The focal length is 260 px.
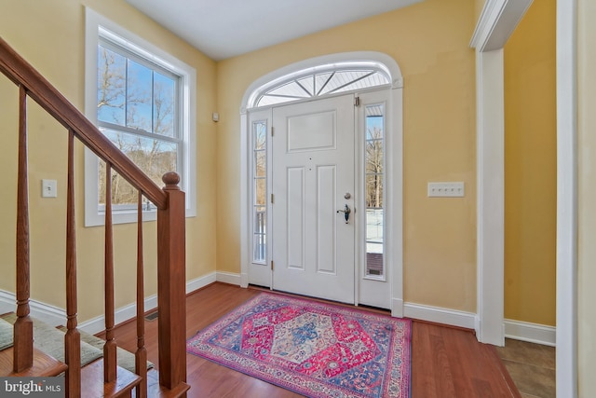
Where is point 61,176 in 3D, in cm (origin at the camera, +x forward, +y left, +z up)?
(179, 166, 16)

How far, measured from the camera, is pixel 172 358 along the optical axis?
108cm

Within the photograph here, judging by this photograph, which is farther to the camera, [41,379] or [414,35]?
[414,35]

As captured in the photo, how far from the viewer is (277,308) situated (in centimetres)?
242

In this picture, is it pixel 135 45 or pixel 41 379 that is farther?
pixel 135 45

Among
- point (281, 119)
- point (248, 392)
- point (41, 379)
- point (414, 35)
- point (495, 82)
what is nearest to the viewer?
point (41, 379)

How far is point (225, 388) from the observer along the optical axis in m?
1.46

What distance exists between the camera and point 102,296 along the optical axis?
206 cm

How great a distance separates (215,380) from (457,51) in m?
2.95

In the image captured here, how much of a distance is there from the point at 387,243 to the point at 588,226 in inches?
63.0

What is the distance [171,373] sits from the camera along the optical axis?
3.54ft

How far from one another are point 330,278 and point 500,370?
1397mm

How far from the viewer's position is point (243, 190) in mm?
2979

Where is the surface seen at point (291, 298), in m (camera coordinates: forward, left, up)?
(2.66, 0.06, -1.04)

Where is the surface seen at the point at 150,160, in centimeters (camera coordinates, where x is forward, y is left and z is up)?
(251, 145, 37)

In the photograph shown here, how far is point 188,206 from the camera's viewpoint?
280 cm

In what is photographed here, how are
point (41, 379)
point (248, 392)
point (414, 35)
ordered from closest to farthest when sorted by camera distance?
point (41, 379) < point (248, 392) < point (414, 35)

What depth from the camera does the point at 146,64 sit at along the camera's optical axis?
248cm

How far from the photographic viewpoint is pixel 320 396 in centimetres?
139

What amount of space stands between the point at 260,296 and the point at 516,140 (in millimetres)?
2634

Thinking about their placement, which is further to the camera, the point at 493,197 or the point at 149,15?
the point at 149,15

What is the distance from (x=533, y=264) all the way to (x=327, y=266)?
163cm

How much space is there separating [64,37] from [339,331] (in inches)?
117
